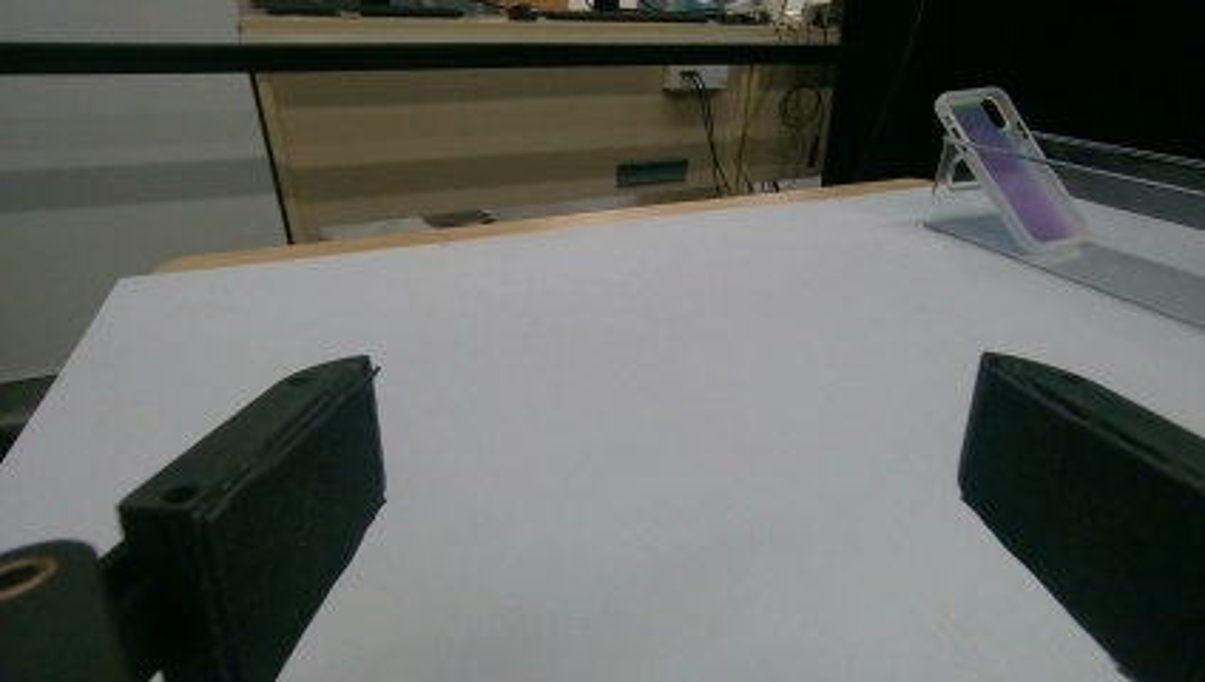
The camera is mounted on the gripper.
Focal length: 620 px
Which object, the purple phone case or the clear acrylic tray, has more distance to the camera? purple phone case
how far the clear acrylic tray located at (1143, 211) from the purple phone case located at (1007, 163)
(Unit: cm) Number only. 9.1
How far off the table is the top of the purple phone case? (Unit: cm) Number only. 9.4
